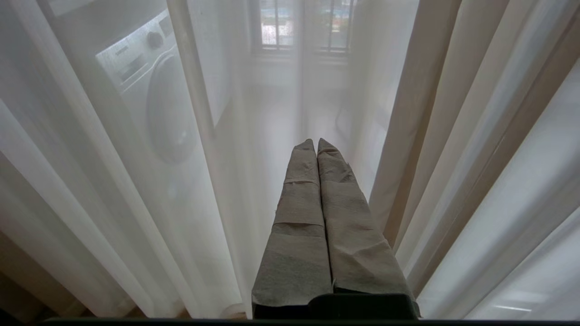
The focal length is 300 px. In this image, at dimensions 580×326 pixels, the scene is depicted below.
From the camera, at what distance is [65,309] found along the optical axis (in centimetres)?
103.8

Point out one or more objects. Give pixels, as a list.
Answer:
- washing machine (153,94)
